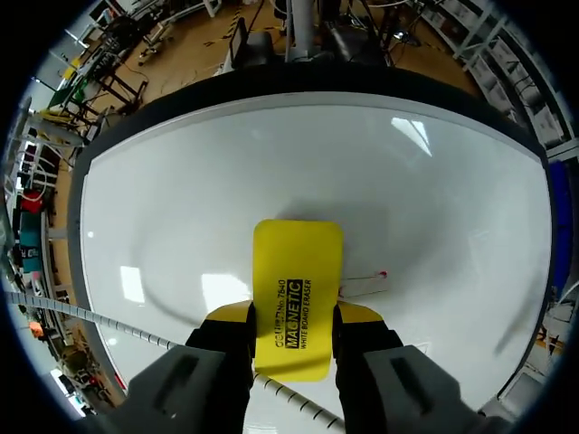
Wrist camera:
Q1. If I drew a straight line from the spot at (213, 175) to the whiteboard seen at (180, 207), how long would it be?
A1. about 4.0 cm

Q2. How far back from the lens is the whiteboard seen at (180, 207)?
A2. about 13.8 cm

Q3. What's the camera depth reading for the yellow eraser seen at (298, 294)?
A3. about 8.9 cm

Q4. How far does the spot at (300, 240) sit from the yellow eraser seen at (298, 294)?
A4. about 2.7 cm

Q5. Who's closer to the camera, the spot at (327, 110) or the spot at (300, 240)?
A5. the spot at (300, 240)

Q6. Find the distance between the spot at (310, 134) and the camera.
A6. about 13.3 cm

